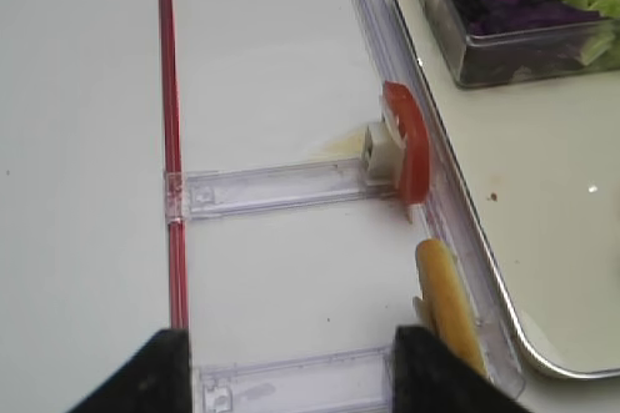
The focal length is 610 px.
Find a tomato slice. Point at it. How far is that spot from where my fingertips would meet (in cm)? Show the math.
Where the fingertips would meet: at (294, 370), depth ≈ 12.1 cm
Tomato slice: at (414, 182), depth ≈ 36.7 cm
Forward = object depth - fingertip depth = 36.7 - 12.1 = 24.6 cm
Right of the fingertips ≈ 7.4 cm
Down from the fingertips ≈ -5.6 cm
Distance = √(forward² + right² + down²) = √(24.6² + 7.4² + (-5.6)²) = 26.3 cm
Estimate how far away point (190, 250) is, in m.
0.389
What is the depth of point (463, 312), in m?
0.260
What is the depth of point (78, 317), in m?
0.365
